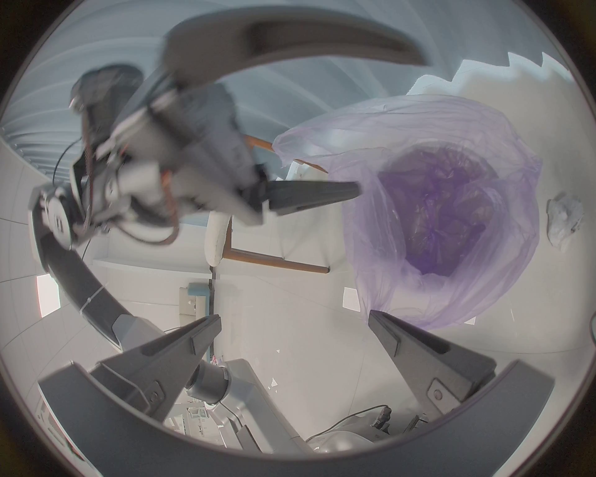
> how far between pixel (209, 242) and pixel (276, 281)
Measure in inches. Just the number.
27.2
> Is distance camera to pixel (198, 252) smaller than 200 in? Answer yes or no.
Yes.
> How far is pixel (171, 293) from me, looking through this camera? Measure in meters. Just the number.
3.201
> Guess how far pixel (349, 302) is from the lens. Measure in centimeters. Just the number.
54.8
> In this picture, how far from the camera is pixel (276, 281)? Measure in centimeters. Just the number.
104.5
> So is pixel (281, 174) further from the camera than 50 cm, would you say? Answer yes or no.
Yes.
